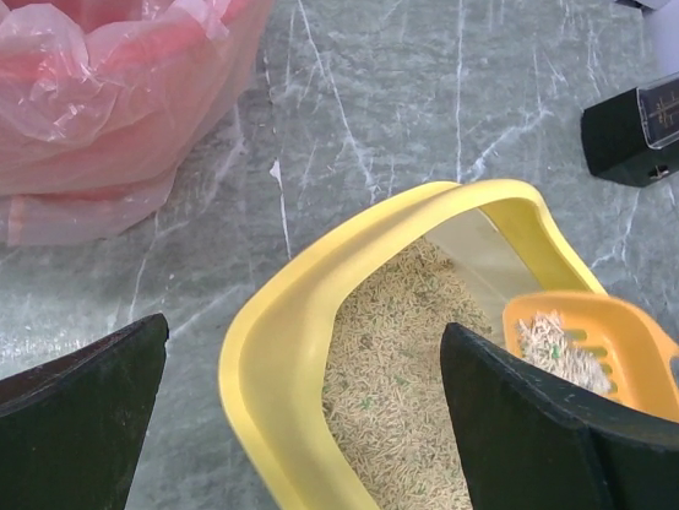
For the point at (x=436, y=316) and the point at (x=147, y=184), which is farther from the camera? The point at (x=436, y=316)
Based on this photo, what's the distance between the point at (x=147, y=184) and the point at (x=591, y=397)? Around 32.7 cm
So is the point at (x=628, y=384) further from the camera than 20 cm, would you say? Yes or no? Yes
Can you tell me whether the point at (x=614, y=315) or the point at (x=257, y=232) is closer to the camera? The point at (x=614, y=315)
Work out how far the point at (x=21, y=223) is from the camera's viewpoint. Around 30.0 cm
Let me check the distance from the point at (x=257, y=232) to the point at (x=628, y=384). Around 29.3 cm
Find the depth of the point at (x=591, y=397). Around 8.9 cm
